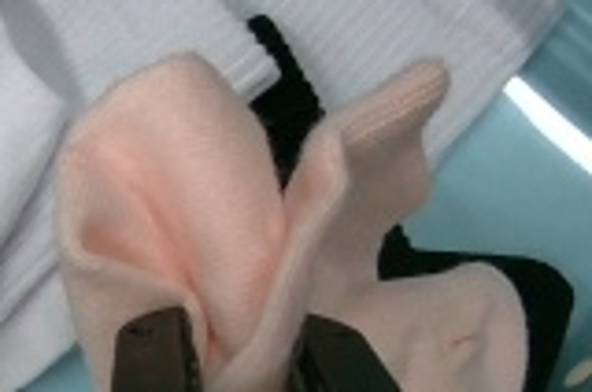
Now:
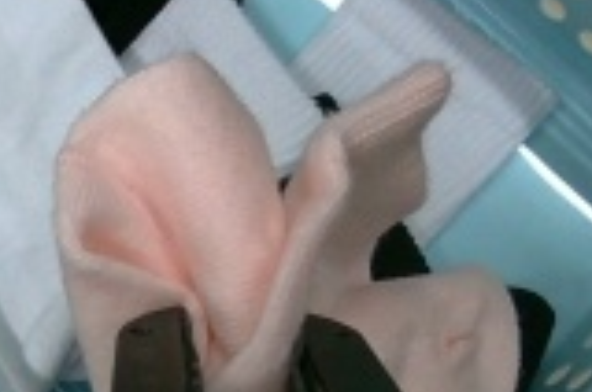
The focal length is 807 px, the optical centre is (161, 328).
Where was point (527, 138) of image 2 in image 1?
[526, 62]
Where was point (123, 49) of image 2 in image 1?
out of view
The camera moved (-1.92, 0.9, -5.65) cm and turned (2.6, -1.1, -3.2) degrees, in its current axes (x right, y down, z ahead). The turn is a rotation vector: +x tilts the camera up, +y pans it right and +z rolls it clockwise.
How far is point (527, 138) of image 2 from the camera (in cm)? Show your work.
Match in image 1: (526, 62)
Lens distortion: small
Corrected for the turn = (526, 62) rotated by (-2.6, 1.1, 3.2) degrees = (553, 121)
Shift in x = 553 − 527 = 26 px
Pixels from centre = 553 − 161 = 392 px
Depth = (focal length × move right − pixels from centre × move ahead) ÷ shift = (807 × (-1.92) − 392 × (-5.65)) ÷ 26 = (-1549.44 − (-2214.8)) ÷ 26 = 665.36 ÷ 26 = 25.6 cm
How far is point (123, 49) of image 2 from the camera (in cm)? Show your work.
Match in image 1: out of view, so can't triangulate
Depth ≈ 25.8 cm
